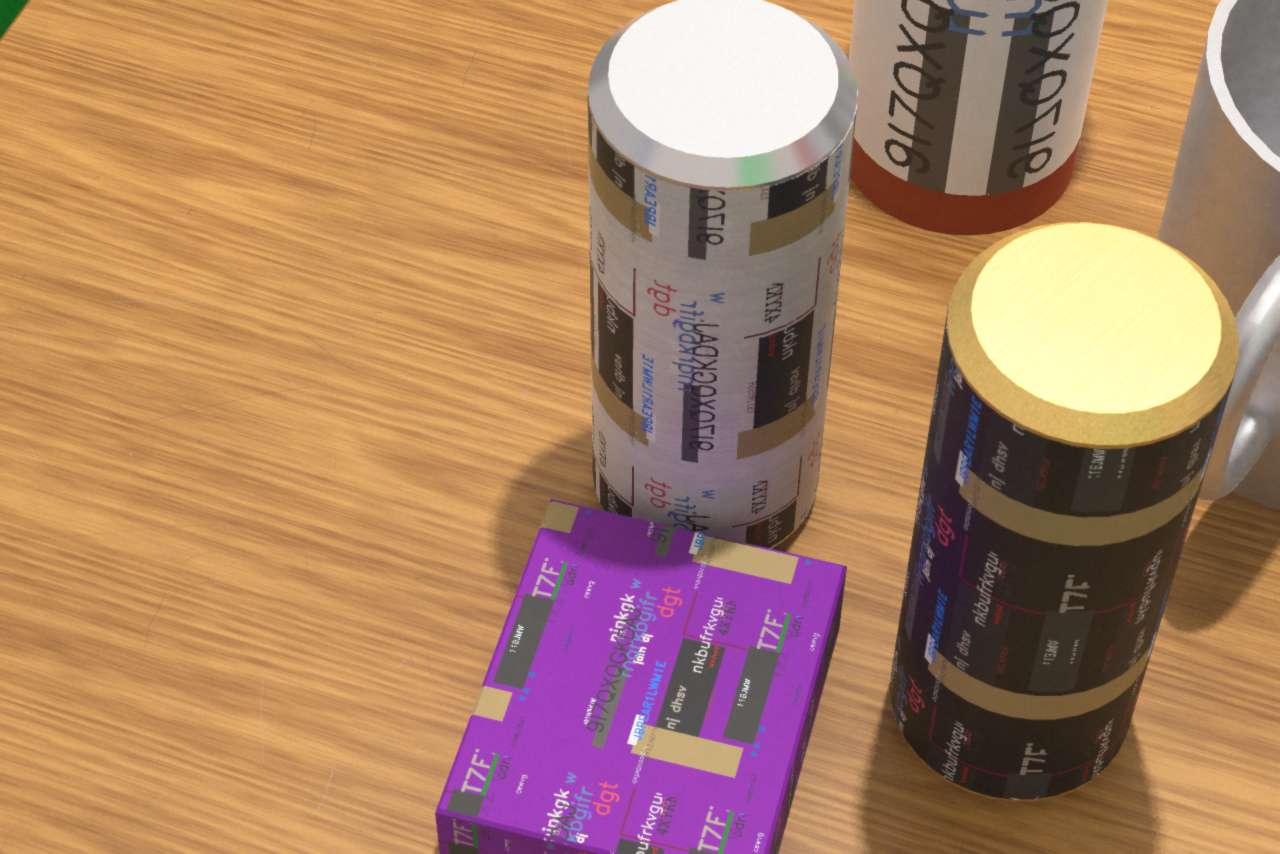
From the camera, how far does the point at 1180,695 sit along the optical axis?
57.6cm

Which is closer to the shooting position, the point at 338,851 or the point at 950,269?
the point at 338,851

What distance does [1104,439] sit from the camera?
1.491ft

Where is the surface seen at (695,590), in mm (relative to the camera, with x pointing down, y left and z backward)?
(35, -12, -560)

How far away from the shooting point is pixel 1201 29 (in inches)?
27.81

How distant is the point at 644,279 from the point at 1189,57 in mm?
243

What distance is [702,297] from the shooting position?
0.52 metres

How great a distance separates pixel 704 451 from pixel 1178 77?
0.21m

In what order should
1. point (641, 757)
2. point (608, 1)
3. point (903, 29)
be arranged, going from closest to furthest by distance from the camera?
point (641, 757)
point (903, 29)
point (608, 1)

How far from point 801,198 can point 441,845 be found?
154mm

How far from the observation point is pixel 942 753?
550 millimetres

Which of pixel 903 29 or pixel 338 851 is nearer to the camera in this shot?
pixel 338 851

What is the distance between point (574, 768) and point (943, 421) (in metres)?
0.11

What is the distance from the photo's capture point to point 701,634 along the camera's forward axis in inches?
21.77

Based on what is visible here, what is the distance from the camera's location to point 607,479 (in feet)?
1.93

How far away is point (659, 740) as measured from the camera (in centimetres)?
53.7

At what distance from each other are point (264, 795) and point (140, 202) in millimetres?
180

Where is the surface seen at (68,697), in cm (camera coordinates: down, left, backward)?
(6.0, 12.7, -57.3)

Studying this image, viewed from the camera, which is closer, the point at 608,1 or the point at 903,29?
the point at 903,29

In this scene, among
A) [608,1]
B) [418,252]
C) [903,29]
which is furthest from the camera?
[608,1]

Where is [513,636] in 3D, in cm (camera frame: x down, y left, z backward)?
(4.5, 2.7, -55.2)

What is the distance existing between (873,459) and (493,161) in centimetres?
13.5

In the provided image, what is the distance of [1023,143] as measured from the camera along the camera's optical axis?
63.6 centimetres
